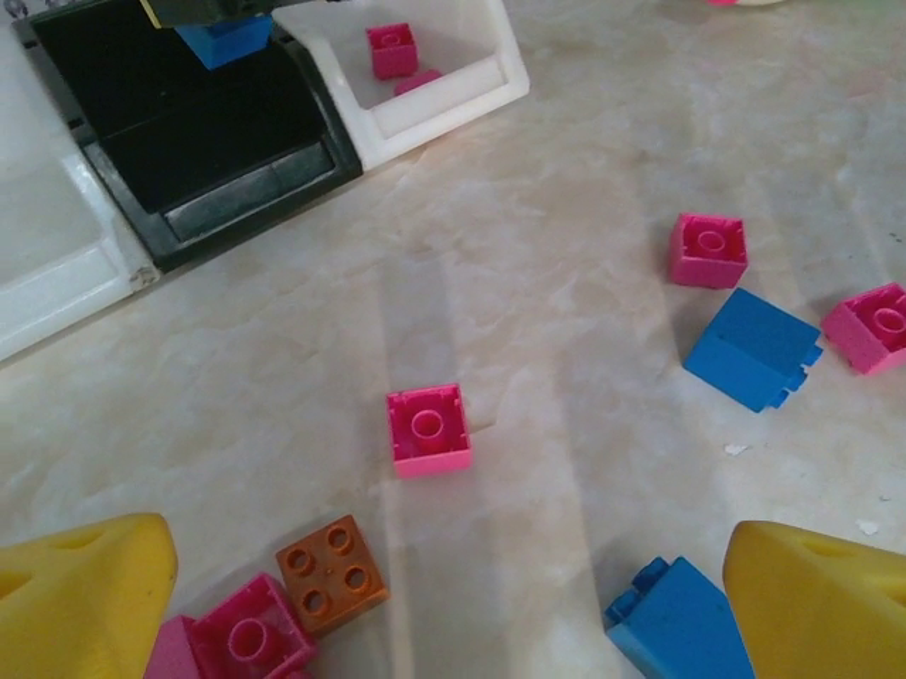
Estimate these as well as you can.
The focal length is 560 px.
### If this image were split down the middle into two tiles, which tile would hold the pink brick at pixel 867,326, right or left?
right

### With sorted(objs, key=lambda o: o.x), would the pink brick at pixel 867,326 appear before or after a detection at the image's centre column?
after

